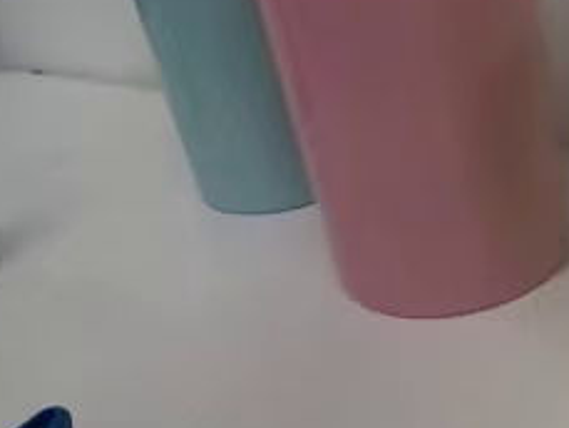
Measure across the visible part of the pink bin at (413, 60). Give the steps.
Physical span ≈ 13.3 cm
Edges: (296, 122), (547, 69)
Span in pixels = sqrt((547 - 296)^2 + (122 - 69)^2) = 257 px
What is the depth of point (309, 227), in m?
0.667
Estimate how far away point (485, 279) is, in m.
0.529
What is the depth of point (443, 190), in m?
0.500
